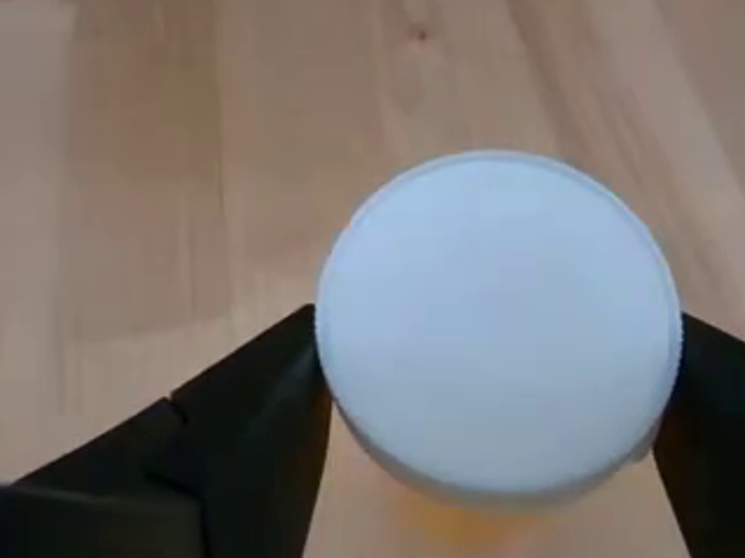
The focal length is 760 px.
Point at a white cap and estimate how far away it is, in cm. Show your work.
Pixel: (498, 318)
Edges: (318, 326), (680, 326)
Apparent size = 680 - 318 = 362 px
Physical size: about 4.3 cm
Distance = focal length * physical size / apparent size = 760 * 4.3 / 362 = 9.0 cm
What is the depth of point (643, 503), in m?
0.164
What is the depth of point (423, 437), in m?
0.086
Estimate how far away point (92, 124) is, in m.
0.223
